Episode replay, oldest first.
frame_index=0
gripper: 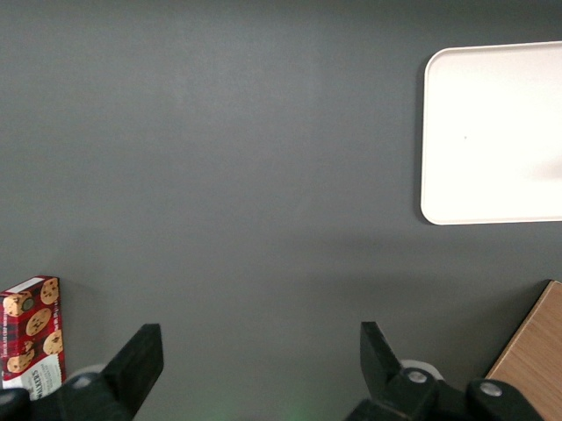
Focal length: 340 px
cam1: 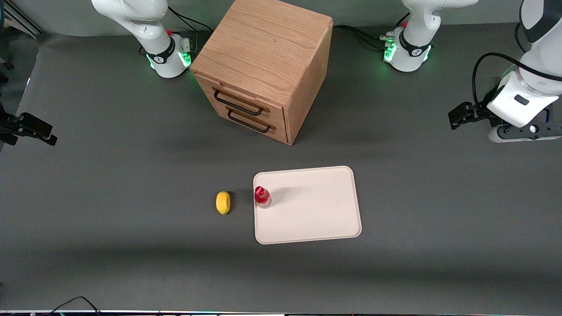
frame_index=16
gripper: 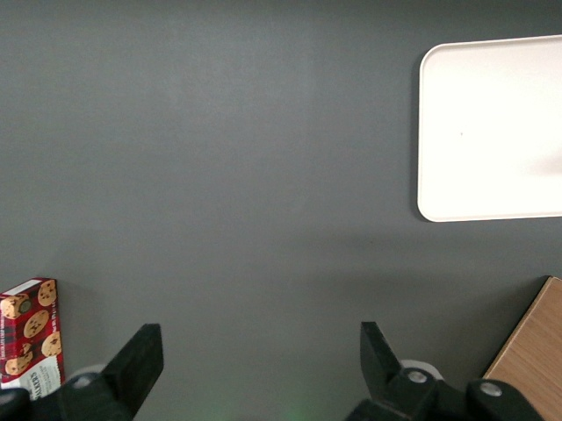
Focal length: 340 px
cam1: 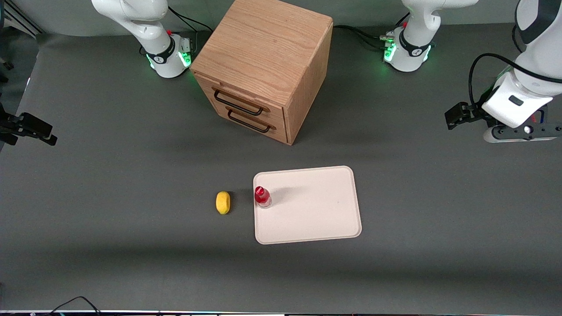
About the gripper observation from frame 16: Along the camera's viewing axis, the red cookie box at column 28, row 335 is 0.571 metres out.
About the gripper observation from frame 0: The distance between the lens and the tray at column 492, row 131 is 0.522 metres.
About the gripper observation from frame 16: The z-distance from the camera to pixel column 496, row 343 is 0.590 metres.
